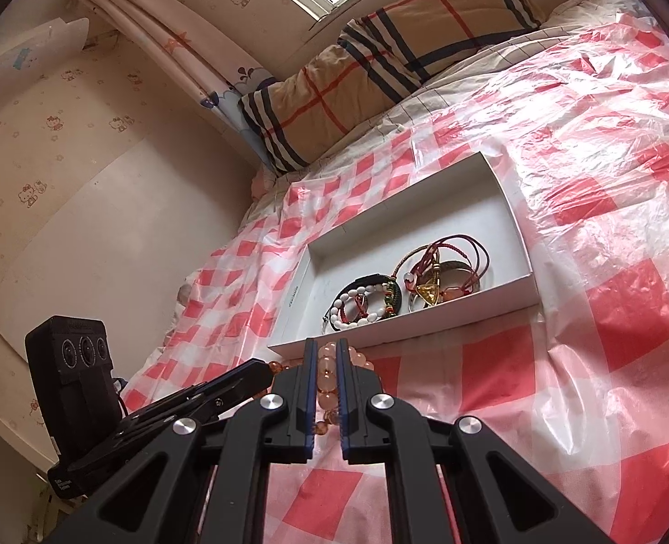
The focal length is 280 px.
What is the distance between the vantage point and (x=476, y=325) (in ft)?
0.64

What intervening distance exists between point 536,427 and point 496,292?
0.09m

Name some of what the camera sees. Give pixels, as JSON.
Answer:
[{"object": "pale pink bead bracelet", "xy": [328, 375]}]

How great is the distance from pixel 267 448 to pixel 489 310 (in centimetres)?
17.7

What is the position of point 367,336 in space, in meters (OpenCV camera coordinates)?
(0.030, 0.058, 0.247)

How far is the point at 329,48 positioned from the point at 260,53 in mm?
358

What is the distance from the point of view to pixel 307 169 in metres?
1.01

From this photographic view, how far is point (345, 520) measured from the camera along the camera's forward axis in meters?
0.12

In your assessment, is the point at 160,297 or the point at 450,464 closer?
the point at 450,464

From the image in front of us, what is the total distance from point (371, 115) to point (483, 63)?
41.5 centimetres

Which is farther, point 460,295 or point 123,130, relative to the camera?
point 123,130

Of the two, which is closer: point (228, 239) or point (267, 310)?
point (267, 310)

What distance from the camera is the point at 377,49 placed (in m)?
0.71

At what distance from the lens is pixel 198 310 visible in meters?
0.73

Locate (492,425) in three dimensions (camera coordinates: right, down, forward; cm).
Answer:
(9.6, 9.2, 13.1)

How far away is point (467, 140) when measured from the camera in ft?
1.24

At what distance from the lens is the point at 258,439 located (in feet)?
0.20

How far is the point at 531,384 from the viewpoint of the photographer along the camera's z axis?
13.3 cm
